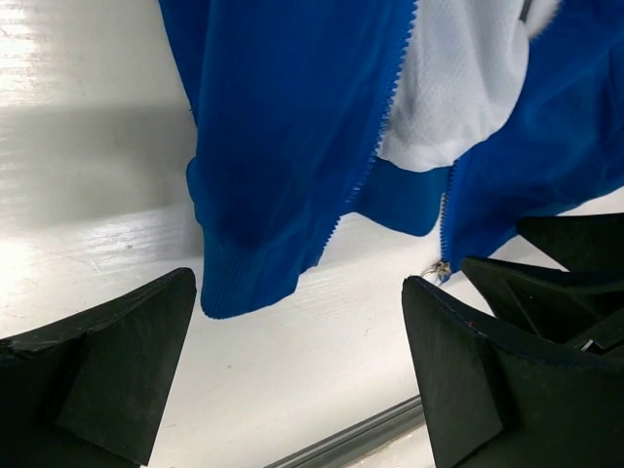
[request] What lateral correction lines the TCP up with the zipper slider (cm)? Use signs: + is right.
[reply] 10
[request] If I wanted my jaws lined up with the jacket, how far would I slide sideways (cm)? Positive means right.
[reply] 8
